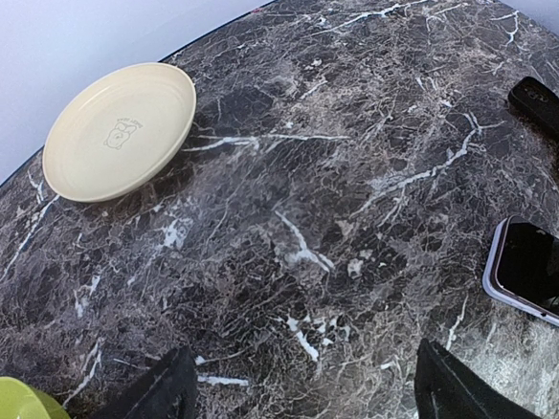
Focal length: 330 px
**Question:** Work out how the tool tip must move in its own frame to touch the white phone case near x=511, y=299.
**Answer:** 172 mm to the right; 84 mm down; 104 mm forward.

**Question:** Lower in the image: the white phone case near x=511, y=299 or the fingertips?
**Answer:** The fingertips.

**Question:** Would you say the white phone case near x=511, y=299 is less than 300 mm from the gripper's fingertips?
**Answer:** Yes.

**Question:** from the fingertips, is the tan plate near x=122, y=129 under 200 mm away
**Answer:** No.

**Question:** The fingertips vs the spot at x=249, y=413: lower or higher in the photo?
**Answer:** Higher.

